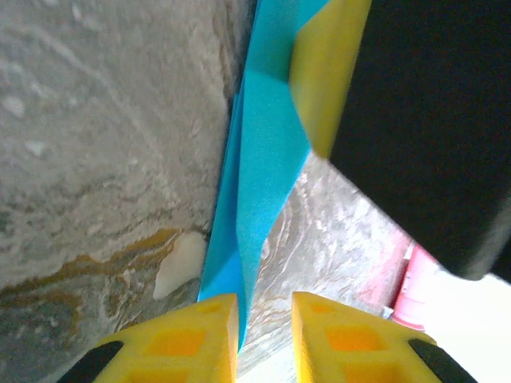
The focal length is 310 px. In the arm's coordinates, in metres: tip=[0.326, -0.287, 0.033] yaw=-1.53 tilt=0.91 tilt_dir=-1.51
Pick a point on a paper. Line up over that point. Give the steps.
Paper: at (267, 144)
Spot straight below the gripper: (229, 289)
Gap right in the image ≈ 0.019 m
Gap up in the image ≈ 0.044 m
Image right, in the arm's axes = (cos(yaw), sin(yaw)) = (cos(-1.53), sin(-1.53)) = (0.041, -0.999)
Image up, in the arm's axes = (-sin(yaw), cos(yaw)) = (0.999, 0.041)
Move = gap right × image right + gap up × image up = 0.019 × (0.041, -0.999) + 0.044 × (0.999, 0.041) = (0.045, -0.017) m
Target = tip + move = (0.326, -0.287) + (0.045, -0.017) = (0.371, -0.304) m
Length of the move = √(0.045² + (-0.017)²) = 0.048 m
Lined up already (within 0.02 m)? 0.048 ≥ 0.02, so no
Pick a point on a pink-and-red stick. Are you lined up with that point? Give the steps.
Pink-and-red stick: at (415, 287)
Spot straight below the gripper: (229, 289)
Gap right in the image ≈ 0.278 m
Gap up in the image ≈ -0.182 m
Image right, in the arm's axes = (cos(yaw), sin(yaw)) = (cos(-1.53), sin(-1.53)) = (0.041, -0.999)
Image up, in the arm's axes = (-sin(yaw), cos(yaw)) = (0.999, 0.041)
Move = gap right × image right + gap up × image up = 0.278 × (0.041, -0.999) + (-0.182) × (0.999, 0.041) = (-0.170, -0.285) m
Target = tip + move = (0.326, -0.287) + (-0.170, -0.285) = (0.156, -0.572) m
Length of the move = √((-0.170)² + (-0.285)²) = 0.332 m
Lined up (within 0.02 m)? 0.332 ≥ 0.02, so no
